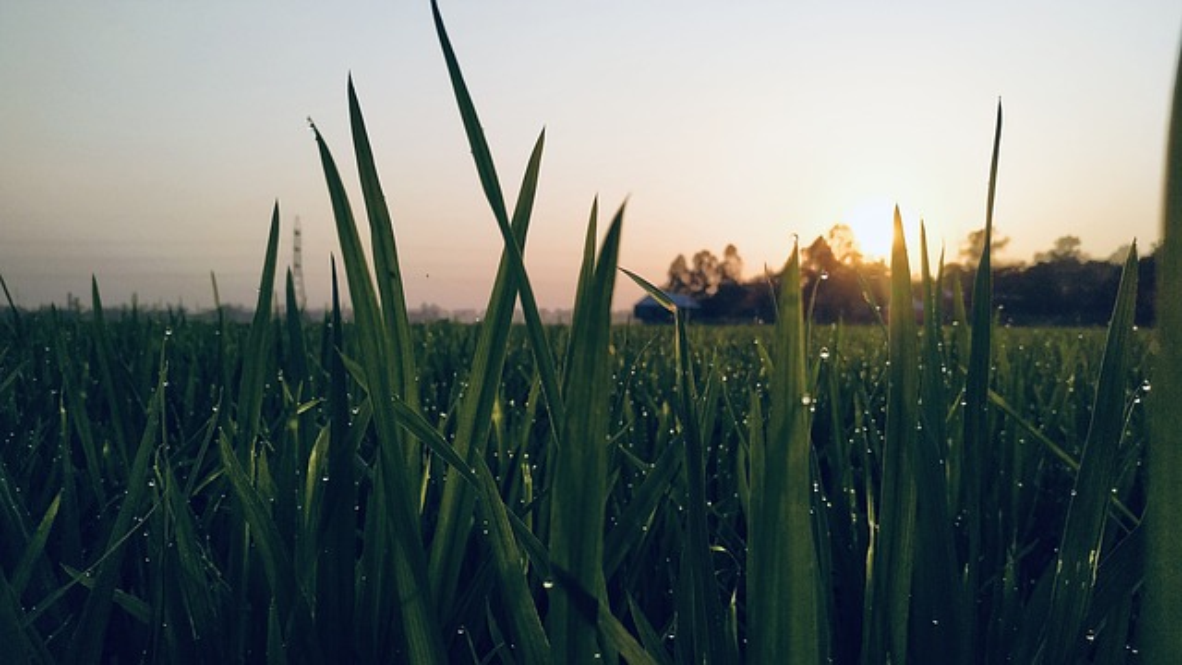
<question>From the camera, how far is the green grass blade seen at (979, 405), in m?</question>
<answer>0.415m</answer>
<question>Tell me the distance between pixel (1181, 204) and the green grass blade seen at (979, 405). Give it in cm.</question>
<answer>8.8cm</answer>
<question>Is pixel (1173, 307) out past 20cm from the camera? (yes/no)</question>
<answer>Yes</answer>
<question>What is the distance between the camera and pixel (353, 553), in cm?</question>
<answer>42.2cm</answer>
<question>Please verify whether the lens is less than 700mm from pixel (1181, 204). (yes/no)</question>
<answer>Yes</answer>
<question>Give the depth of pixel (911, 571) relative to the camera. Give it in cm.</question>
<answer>41.5cm</answer>
